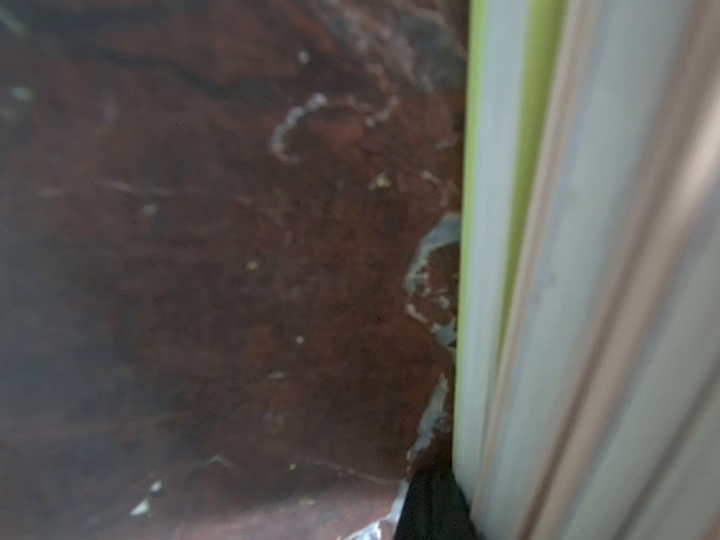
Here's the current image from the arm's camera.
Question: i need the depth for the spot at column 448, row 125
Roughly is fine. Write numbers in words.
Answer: Five centimetres.

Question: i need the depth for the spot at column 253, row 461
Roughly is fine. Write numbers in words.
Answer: Eight centimetres.

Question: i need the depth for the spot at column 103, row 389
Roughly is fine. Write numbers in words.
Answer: Seven centimetres.

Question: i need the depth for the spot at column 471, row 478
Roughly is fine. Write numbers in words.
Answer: Eight centimetres.

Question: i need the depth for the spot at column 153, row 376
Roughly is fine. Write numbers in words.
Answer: Seven centimetres.

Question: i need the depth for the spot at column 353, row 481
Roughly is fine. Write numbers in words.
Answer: Nine centimetres.

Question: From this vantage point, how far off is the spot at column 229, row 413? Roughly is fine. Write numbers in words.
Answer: Seven centimetres.

